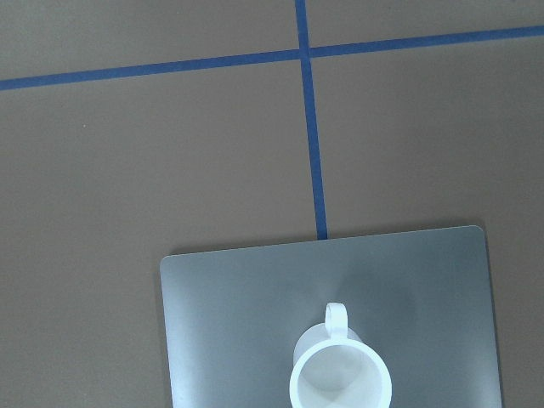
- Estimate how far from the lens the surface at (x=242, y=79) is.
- 394mm
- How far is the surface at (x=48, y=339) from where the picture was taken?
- 396mm
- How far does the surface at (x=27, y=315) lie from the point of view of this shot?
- 397mm
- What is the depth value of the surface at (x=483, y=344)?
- 380mm
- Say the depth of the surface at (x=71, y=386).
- 395mm
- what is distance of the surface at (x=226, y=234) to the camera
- 393mm
